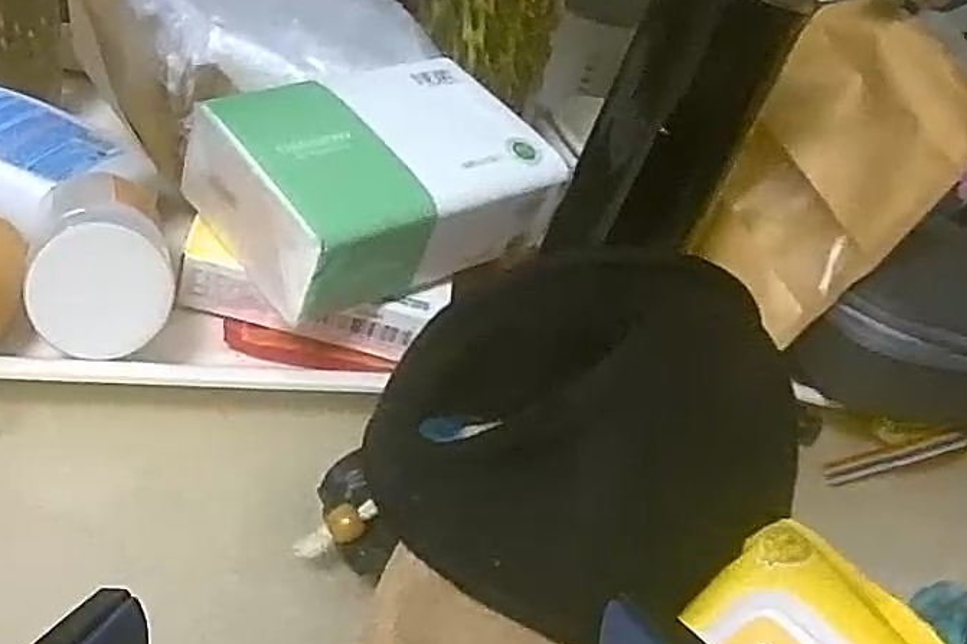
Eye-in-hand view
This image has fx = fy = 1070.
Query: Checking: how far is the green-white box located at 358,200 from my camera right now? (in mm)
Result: 387 millimeters
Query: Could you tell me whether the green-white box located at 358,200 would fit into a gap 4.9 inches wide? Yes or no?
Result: Yes
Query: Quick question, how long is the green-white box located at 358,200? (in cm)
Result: 14.2 centimeters
